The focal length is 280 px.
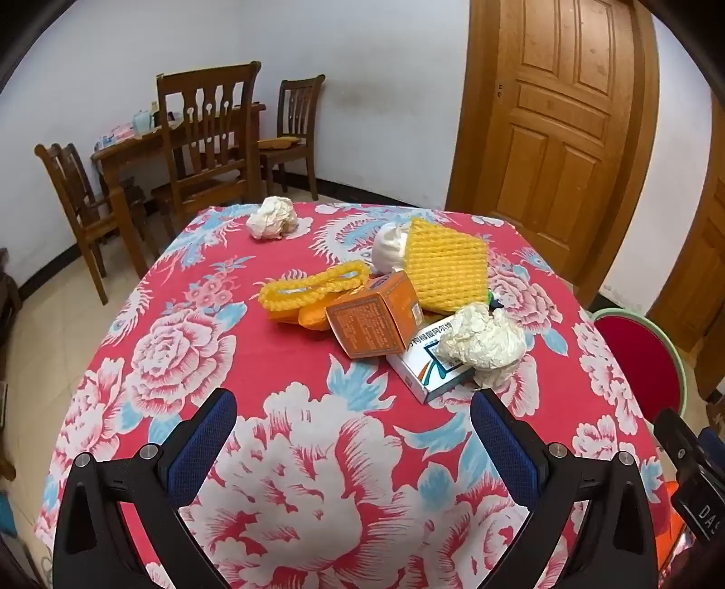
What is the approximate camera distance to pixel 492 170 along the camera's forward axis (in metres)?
1.320

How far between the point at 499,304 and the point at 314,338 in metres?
0.185

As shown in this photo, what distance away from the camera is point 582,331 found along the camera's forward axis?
0.249 meters

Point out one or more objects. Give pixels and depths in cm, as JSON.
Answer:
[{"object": "orange box", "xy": [374, 315], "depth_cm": 17.8}, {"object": "white-and-blue box", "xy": [431, 369], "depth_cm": 18.7}, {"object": "crumpled paper ball", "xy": [483, 339], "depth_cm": 16.5}]

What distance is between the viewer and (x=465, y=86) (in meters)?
0.965

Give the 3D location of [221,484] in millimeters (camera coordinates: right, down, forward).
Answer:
(-84, 109, 135)

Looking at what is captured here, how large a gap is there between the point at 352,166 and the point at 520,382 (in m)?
1.787

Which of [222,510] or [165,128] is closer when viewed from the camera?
[222,510]

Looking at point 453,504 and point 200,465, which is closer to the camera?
point 200,465

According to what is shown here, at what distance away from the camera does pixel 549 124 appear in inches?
37.39

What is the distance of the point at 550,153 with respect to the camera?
3.407 feet

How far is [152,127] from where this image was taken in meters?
0.967

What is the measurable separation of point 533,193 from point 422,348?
155.3 cm

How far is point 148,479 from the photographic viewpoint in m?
0.049

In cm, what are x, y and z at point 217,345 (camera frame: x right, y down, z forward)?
(-11.8, 3.0, 21.6)

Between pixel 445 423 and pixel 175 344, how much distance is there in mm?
232

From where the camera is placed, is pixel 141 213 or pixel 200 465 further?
pixel 141 213

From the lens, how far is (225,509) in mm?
123
